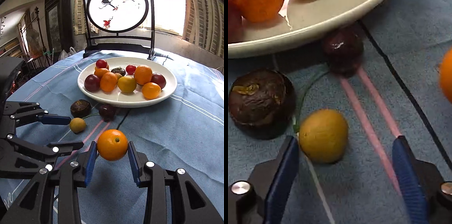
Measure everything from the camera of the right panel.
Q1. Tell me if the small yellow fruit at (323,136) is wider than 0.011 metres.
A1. Yes.

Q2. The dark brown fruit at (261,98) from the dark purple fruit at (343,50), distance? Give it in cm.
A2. 5.5 centimetres.

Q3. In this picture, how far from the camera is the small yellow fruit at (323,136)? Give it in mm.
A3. 112 millimetres.

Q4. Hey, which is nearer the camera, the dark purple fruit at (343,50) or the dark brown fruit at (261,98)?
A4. The dark brown fruit.

